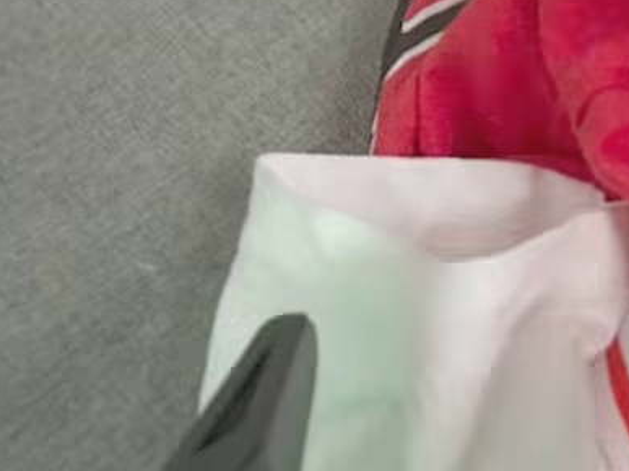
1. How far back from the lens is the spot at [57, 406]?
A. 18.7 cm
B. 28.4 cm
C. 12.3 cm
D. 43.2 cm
A. 18.7 cm
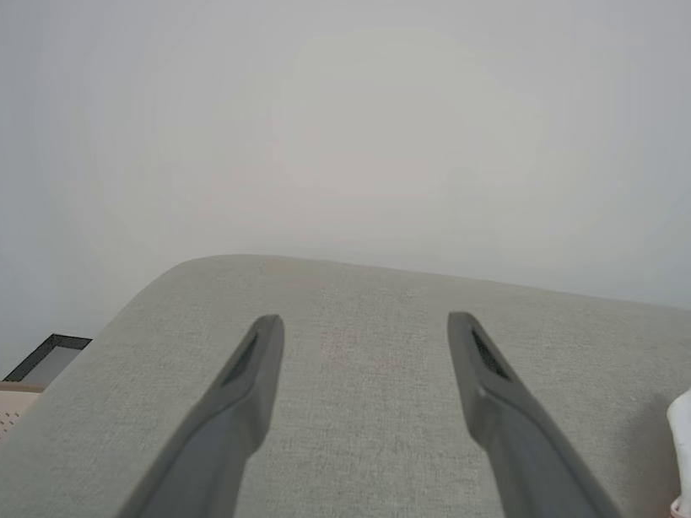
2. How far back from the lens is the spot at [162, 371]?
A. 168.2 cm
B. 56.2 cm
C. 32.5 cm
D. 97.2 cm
C. 32.5 cm
